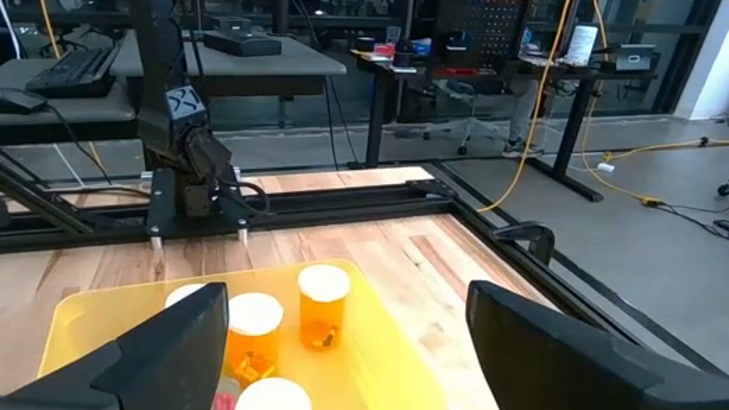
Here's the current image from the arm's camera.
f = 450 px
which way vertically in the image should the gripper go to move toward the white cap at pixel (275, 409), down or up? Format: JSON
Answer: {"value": "down"}
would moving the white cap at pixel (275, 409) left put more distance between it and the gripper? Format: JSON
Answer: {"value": true}
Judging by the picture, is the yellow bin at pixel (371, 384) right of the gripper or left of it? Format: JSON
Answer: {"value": "right"}
